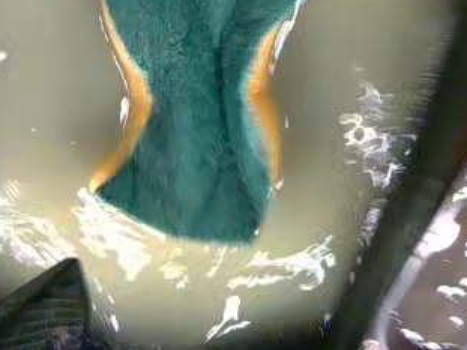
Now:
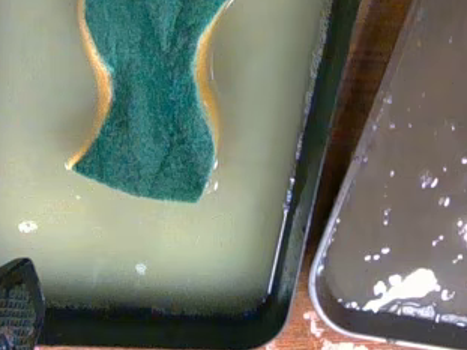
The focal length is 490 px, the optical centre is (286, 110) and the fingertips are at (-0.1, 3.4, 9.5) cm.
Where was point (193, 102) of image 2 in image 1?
[249, 124]
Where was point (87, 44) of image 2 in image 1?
[112, 36]
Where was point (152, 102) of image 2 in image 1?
[197, 120]
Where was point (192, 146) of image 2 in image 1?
[246, 174]
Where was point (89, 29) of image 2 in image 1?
[113, 19]
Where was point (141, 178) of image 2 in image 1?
[181, 215]
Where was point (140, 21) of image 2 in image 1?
[184, 10]
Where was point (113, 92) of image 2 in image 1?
[149, 102]
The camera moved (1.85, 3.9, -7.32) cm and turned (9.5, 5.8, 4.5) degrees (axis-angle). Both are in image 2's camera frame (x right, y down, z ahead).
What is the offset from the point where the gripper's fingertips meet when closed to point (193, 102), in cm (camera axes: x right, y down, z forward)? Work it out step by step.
Match in image 1: (249, 124)
Lens distortion: small
Without the rotation = (249, 124) rotated by (-9.5, -5.8, -4.5) degrees = (202, 212)
Disparity in y = 212 − 102 = 110 px
Pixels from centre = 212 − 110 = 102 px
Depth = (focal length × move down − pixels from centre × move ahead) / disparity = (490 × 3.9 − 102 × (-7.32)) / 110 = (1911 − (-746.64)) / 110 = 2657.64 / 110 = 24.2 cm
Right of the camera = (x − centre x) × depth / focal length = (193 − 286) × 24.2 / 490 = -4.6 cm
Down from the camera = (y − centre y) × depth / focal length = (102 − 110) × 24.2 / 490 = -0.4 cm
Offset = (right, down, depth) − fingertips = (-4.6, -0.4, 24.2) − (-0.1, 3.4, 9.5) = (-4.5, -3.8, 14.7) cm
Between the fingers? no
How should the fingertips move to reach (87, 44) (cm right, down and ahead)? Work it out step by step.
Match in image 1: (112, 36)
Lens distortion: small
Without the rotation = (112, 36) rotated by (-9.5, -5.8, -4.5) degrees = (53, 133)
Disparity in y = 133 − 44 = 89 px
Pixels from centre = 133 − 110 = 23 px
Depth = (focal length × move down − pixels from centre × move ahead) / disparity = (490 × 3.9 − 23 × (-7.32)) / 89 = (1911 − (-168.36)) / 89 = 2079.36 / 89 = 23.4 cm
Right of the camera = (x − centre x) × depth / focal length = (87 − 286) × 23.4 / 490 = -9.5 cm
Down from the camera = (y − centre y) × depth / focal length = (44 − 110) × 23.4 / 490 = -3.2 cm
Offset = (right, down, depth) − fingertips = (-9.5, -3.2, 23.4) − (-0.1, 3.4, 9.5) = (-9.4, -6.6, 13.9) cm
Between the fingers? no
